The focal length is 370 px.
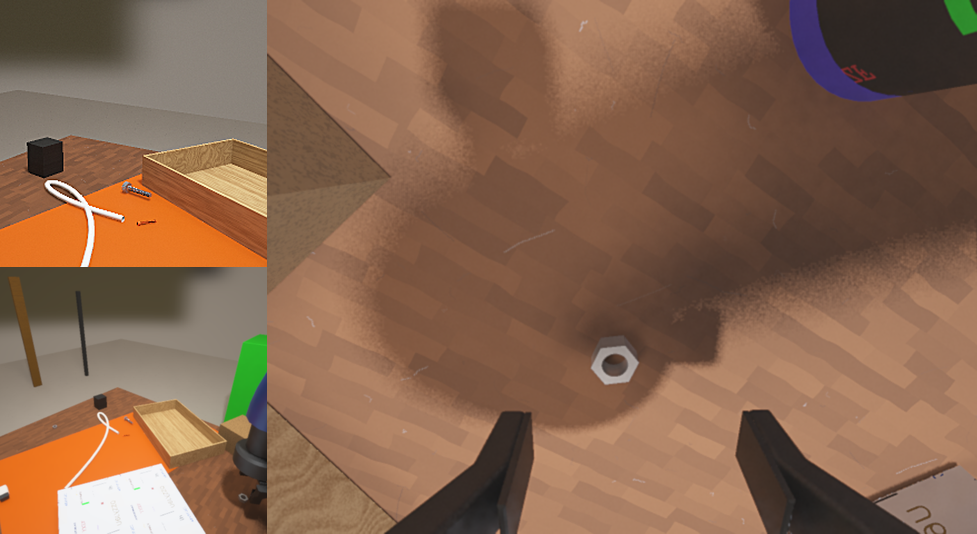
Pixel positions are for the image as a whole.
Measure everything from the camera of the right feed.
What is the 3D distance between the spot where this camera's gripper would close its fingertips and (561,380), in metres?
0.054

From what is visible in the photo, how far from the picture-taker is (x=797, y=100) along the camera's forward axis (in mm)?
123

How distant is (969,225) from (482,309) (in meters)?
0.190

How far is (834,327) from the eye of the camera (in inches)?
5.97

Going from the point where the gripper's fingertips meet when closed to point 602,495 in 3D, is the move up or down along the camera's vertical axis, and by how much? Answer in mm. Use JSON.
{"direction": "down", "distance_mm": 59}

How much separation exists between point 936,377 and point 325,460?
0.268 metres

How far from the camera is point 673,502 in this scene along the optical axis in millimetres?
177

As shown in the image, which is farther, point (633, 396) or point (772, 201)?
point (633, 396)

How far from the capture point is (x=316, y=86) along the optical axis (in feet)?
0.374

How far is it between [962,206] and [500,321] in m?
0.182

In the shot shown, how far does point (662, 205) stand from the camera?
132 mm

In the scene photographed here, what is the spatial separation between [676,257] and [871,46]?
81mm

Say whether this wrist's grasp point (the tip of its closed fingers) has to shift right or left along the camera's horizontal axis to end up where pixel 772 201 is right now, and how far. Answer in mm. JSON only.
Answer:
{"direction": "right", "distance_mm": 51}

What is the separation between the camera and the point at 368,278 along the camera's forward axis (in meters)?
0.134

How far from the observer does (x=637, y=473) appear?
0.170 m

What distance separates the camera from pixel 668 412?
160 mm

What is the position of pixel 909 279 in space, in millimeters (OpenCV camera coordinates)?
(116, 5, 147)

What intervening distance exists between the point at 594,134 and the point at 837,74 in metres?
0.077

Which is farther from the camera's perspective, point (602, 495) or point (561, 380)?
point (602, 495)

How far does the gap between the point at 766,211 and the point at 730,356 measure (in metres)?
0.061

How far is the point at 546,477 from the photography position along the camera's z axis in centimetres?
16.8

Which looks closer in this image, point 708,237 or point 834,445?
point 708,237

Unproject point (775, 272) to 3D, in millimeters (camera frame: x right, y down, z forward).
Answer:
(60, 2, 143)

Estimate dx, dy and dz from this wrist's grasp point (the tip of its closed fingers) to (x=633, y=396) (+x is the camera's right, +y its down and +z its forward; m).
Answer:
(0.000, 0.006, 0.049)

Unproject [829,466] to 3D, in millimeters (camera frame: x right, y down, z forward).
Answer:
(100, 95, 176)
